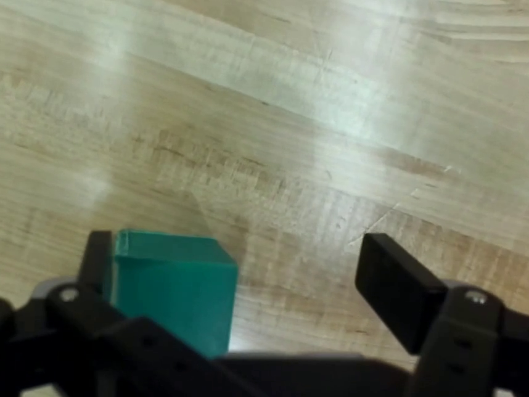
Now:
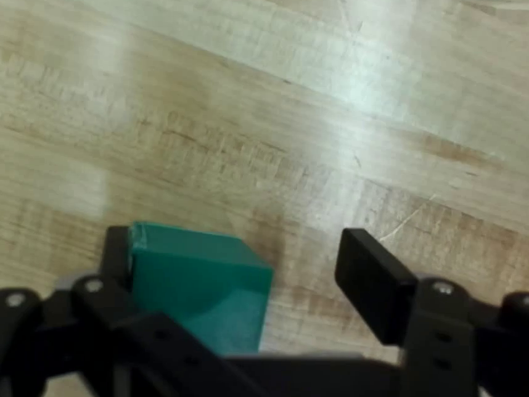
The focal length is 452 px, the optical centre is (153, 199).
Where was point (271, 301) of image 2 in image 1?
[250, 298]
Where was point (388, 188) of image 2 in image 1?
[356, 198]
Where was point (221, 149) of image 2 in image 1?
[206, 163]
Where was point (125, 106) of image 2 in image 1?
[121, 126]
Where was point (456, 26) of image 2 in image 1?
[416, 54]
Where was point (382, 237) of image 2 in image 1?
[351, 241]
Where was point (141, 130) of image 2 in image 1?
[135, 147]
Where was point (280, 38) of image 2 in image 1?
[259, 65]
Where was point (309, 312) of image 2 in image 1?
[286, 308]
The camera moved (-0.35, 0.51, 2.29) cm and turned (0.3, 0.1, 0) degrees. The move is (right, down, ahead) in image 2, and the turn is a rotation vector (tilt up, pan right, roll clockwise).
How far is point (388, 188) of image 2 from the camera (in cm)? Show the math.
In image 1: (356, 198)
Lens distortion: small
Corrected for the turn = (356, 198) rotated by (-0.3, -0.1, 0) degrees = (355, 200)
Parallax in x = 355 − 388 = -33 px
Pixels from centre = 355 − 153 = 202 px
Depth = (focal length × move right − pixels from centre × move ahead) / parallax = (452 × (-0.35) − 202 × 2.29) / (-33) = (-158.2 − 462.58) / (-33) = -620.78 / (-33) = 18.8 cm
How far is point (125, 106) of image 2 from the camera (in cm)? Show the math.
In image 1: (121, 126)
Lens distortion: small
Corrected for the turn = (121, 126) rotated by (-0.3, -0.1, 0) degrees = (120, 128)
Parallax in y = 128 − 106 = 22 px
Pixels from centre = 128 − 199 = -71 px
Depth = (focal length × move down − pixels from centre × move ahead) / parallax = (452 × 0.51 − (-71) × 2.29) / 22 = (230.52 − (-162.59)) / 22 = 393.11 / 22 = 17.9 cm
